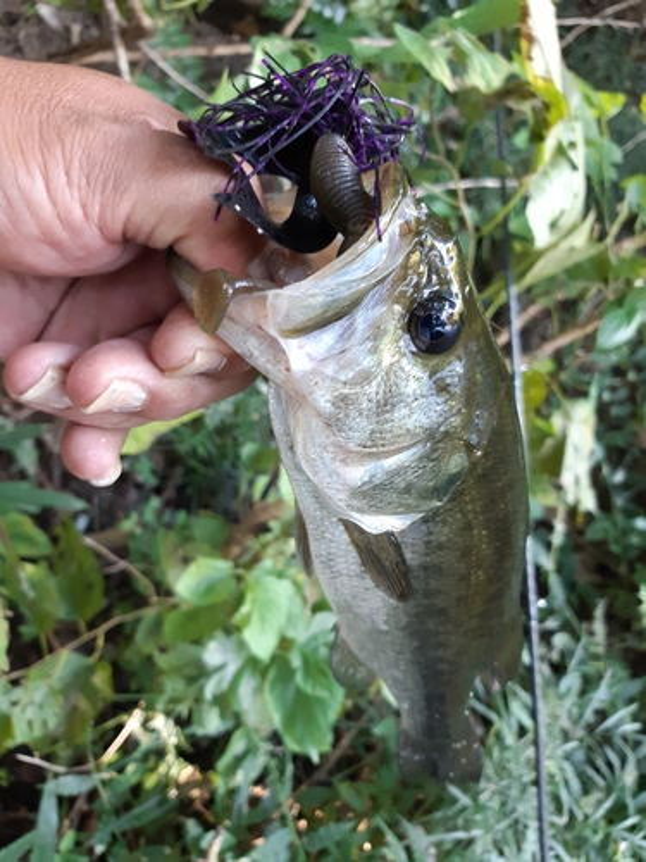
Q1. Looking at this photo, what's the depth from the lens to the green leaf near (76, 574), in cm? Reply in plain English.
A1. Close to 42.4 cm.

